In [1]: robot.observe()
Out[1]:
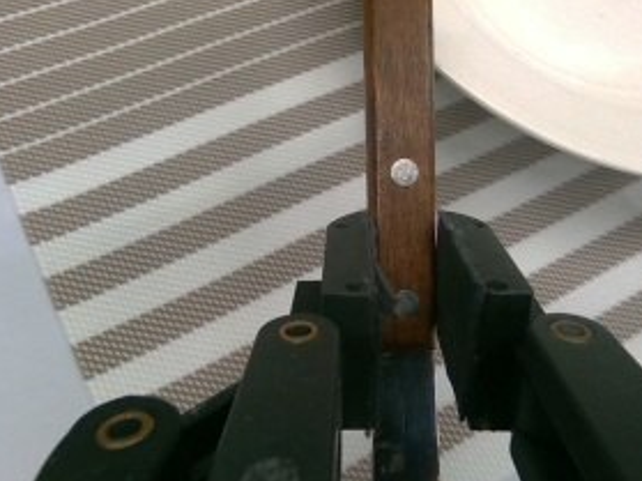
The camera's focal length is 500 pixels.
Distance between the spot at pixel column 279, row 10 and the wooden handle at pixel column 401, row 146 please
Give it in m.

Approximately 0.121 m.

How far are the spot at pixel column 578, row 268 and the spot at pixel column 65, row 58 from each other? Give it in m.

About 0.195 m, straight-line.

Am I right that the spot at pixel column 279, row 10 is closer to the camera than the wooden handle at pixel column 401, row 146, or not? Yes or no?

no

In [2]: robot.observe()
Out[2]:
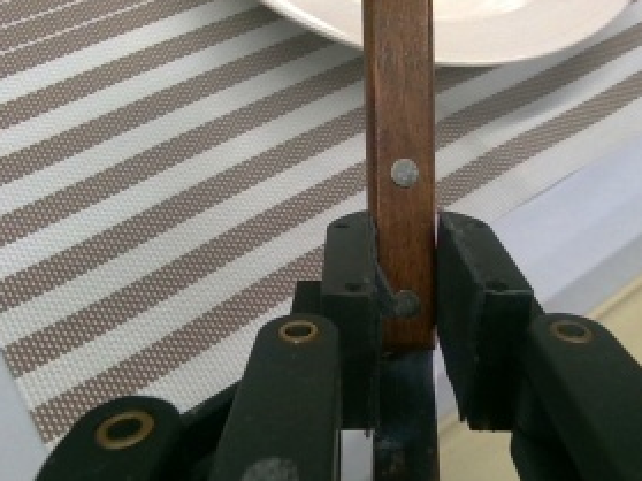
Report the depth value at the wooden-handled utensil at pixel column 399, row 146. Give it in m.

Its depth is about 0.099 m.

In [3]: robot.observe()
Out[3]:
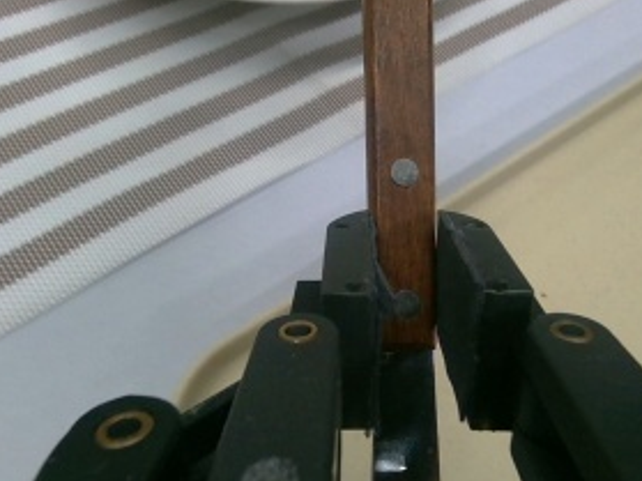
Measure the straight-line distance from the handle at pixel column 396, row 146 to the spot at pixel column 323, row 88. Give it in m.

Best guess: 0.136 m.

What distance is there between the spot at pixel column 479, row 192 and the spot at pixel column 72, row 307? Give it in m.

I'd say 0.159 m.

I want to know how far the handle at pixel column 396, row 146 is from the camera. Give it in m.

About 0.098 m from the camera.

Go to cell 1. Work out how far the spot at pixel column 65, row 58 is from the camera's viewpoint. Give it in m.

It's about 0.184 m away.

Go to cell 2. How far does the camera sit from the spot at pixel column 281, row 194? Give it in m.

Depth: 0.194 m.

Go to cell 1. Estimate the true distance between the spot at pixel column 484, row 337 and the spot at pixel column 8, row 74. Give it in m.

My estimate is 0.185 m.

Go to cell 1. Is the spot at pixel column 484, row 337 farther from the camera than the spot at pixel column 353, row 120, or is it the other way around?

Probably the spot at pixel column 353, row 120.

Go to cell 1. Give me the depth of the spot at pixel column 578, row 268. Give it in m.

Depth: 0.166 m.

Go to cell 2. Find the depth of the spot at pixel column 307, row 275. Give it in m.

It's roughly 0.182 m from the lens.

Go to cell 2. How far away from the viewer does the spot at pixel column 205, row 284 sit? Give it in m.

0.179 m or so.

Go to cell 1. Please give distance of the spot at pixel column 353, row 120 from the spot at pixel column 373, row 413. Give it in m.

Roughly 0.122 m.

